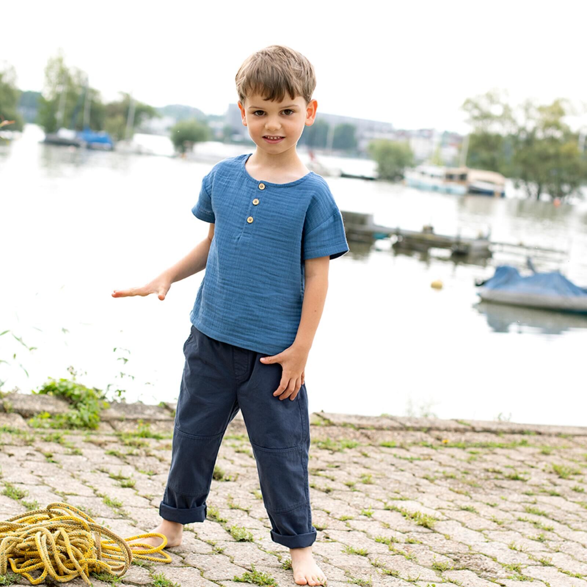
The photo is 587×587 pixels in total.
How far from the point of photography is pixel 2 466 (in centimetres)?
372

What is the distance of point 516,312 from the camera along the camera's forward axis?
22172 mm

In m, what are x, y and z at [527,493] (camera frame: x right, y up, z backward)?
(1.26, -1.08, -4.50)

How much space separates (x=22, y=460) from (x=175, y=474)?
139 cm

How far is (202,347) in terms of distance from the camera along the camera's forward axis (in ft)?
8.91

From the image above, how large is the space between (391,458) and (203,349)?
246 centimetres

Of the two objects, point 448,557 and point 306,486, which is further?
point 448,557

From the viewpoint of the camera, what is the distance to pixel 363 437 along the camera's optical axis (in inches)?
212

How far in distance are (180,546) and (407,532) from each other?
3.45 feet

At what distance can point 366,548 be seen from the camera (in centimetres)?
332

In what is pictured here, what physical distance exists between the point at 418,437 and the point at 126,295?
3.24 m

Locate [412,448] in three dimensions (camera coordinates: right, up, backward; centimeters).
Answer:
(74, -96, -518)

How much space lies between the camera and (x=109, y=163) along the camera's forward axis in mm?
75938

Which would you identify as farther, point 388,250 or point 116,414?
point 388,250

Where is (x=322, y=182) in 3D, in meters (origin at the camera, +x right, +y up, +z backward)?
(0.09, 0.36, -2.68)

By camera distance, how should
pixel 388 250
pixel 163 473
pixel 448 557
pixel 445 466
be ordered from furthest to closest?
pixel 388 250 → pixel 445 466 → pixel 163 473 → pixel 448 557

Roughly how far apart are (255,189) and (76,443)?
227 centimetres

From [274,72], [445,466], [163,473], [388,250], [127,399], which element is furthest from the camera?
[388,250]

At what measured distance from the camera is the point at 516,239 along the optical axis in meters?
48.0

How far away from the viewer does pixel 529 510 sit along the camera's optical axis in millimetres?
4172

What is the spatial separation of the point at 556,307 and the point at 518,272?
75.3 inches

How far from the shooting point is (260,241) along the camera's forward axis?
2643 mm

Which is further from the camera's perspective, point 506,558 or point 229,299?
point 506,558
